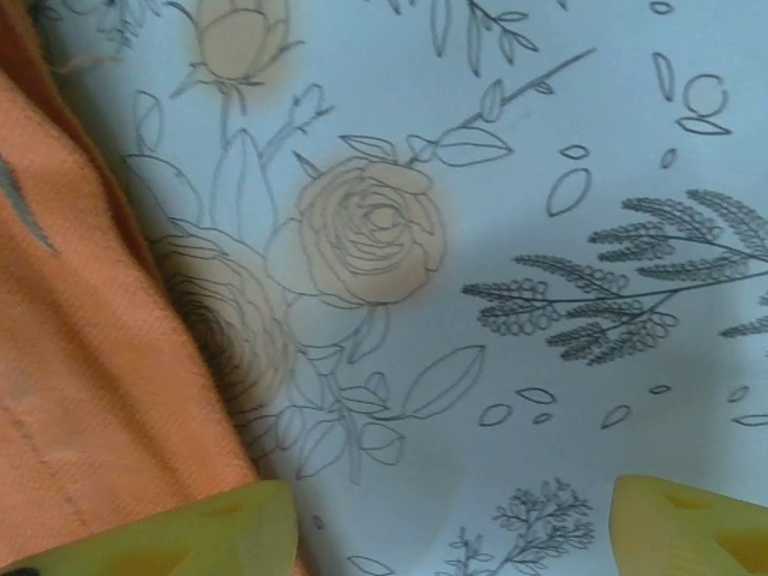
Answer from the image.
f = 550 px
### How much reach is still needed along the approach axis to get level with the fabric at <102, 381>? In cm, please. Just the number.
1.8

### Lateral shift needed to align the end effector with the fabric at <102, 381>? In cm, please. Just the number. Count right as positive.
-6.7

### Figure out if the end effector must move up or down in its own image frame to point at the fabric at <102, 381>.
up

